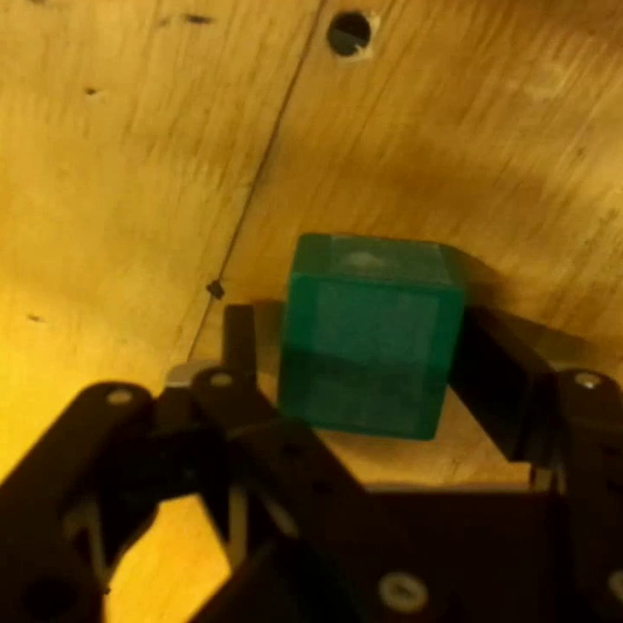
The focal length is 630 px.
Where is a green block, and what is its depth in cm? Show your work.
Location: (368, 346)
Edge pixels: (360, 433), (382, 239)
Size in the image = √((382 − 360)² + (433 − 239)²) = 195 px
Real size ≈ 4.7 cm
Distance from the camera = focal length × real size ÷ size in the image = 630 × 4.7 ÷ 195 = 15.2 cm
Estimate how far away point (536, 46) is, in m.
0.14
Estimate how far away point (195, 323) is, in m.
0.18
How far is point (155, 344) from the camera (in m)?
0.18
